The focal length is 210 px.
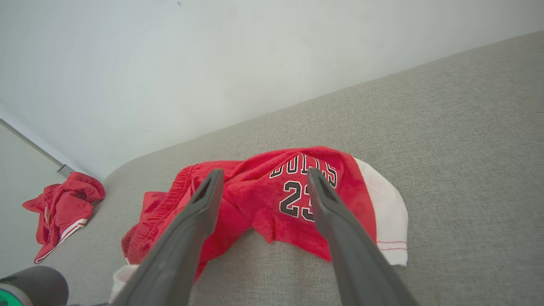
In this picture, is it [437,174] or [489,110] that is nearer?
[437,174]

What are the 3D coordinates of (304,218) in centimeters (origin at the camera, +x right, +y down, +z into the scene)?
(2.8, 5.5, 17.1)

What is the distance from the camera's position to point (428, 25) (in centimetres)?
39.7

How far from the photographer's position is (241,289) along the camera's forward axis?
0.593ft

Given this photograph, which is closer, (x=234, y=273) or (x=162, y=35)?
(x=234, y=273)

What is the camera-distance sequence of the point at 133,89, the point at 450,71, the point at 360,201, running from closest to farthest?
1. the point at 360,201
2. the point at 450,71
3. the point at 133,89

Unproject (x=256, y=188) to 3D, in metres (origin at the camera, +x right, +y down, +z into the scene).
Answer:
(-0.012, 0.032, 0.181)

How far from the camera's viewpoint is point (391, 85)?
31.2cm

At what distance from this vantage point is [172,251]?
0.207 ft

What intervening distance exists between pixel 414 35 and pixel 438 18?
47 millimetres

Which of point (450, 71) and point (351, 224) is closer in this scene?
point (351, 224)

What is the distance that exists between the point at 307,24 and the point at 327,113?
0.23 metres

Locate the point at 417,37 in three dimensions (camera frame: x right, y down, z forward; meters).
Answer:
(0.302, -0.236, 0.414)

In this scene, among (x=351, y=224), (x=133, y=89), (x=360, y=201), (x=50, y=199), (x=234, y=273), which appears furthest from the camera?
(x=133, y=89)

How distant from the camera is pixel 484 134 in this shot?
186mm

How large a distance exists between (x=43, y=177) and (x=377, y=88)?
123.2 cm

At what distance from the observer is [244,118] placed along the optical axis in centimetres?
61.5

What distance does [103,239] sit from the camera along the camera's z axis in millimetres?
327

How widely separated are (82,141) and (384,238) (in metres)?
1.06

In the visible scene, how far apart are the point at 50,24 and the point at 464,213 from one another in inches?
35.41

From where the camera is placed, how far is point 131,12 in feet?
1.53

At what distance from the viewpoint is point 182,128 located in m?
0.68

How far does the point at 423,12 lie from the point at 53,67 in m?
0.98
